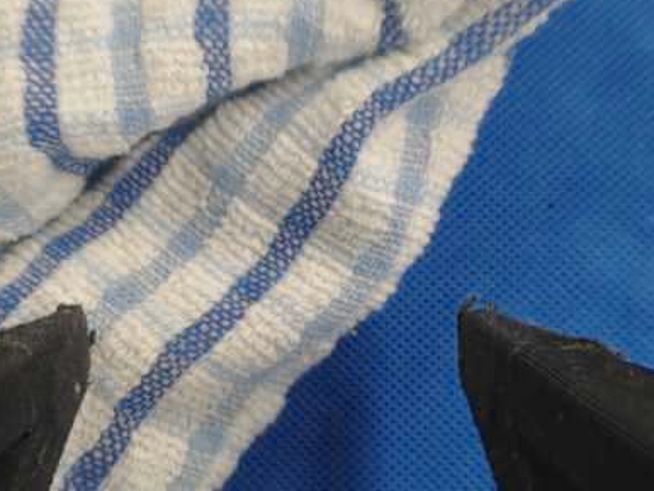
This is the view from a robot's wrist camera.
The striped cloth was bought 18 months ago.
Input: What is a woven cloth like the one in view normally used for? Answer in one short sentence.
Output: It is normally used for drying dishes or wiping up spills.
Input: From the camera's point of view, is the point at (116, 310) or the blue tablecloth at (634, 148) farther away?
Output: the blue tablecloth at (634, 148)
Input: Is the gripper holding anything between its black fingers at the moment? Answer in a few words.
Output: No, nothing is gripped.
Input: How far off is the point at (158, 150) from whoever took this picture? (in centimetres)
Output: about 16.5 centimeters
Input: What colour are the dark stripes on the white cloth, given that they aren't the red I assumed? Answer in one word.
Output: Blue
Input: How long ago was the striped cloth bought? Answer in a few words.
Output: 18 months ago
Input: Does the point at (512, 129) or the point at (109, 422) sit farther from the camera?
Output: the point at (512, 129)
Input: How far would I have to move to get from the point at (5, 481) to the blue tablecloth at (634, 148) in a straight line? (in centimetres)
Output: about 12.5 centimeters
